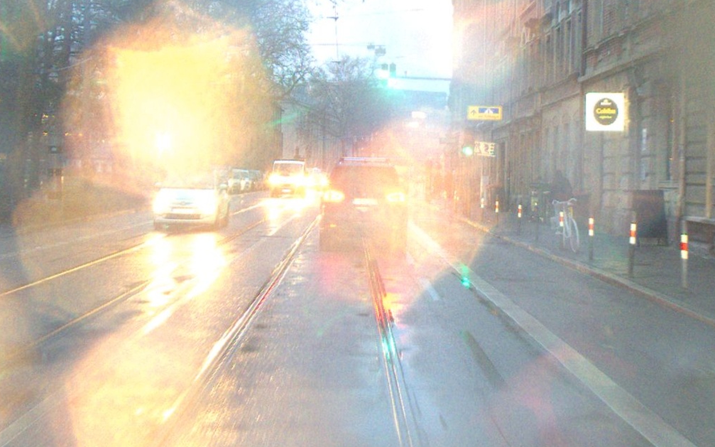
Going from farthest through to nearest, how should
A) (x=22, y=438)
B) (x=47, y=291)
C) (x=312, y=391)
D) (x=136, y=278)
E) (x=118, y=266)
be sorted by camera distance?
(x=118, y=266), (x=136, y=278), (x=47, y=291), (x=312, y=391), (x=22, y=438)

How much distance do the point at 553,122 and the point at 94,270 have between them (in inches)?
1023

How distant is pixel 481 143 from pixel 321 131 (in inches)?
1123

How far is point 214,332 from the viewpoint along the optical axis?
1096 cm

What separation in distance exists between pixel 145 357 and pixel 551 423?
364cm

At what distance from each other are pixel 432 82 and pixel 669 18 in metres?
19.6

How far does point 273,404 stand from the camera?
766 centimetres

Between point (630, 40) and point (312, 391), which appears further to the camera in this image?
point (630, 40)

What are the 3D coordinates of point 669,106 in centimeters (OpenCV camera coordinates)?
(734, -261, 2668)

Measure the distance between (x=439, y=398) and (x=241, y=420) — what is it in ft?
4.66

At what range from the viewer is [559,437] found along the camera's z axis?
680cm

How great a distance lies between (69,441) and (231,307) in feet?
21.1

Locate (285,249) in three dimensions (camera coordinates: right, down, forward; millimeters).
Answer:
(-1431, 492, 22757)

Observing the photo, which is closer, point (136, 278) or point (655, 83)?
point (136, 278)

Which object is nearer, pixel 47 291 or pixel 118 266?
pixel 47 291

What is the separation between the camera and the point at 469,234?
45.2m

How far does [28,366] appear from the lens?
8.92m

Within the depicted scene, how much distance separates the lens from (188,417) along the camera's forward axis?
24.3 ft

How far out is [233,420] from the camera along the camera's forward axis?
23.9ft

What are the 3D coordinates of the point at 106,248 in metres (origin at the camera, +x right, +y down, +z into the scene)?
(-4.76, 0.44, 21.95)

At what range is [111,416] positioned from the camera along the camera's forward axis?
724 centimetres

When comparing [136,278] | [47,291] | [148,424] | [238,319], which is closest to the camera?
[148,424]

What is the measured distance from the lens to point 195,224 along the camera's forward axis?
28.9m
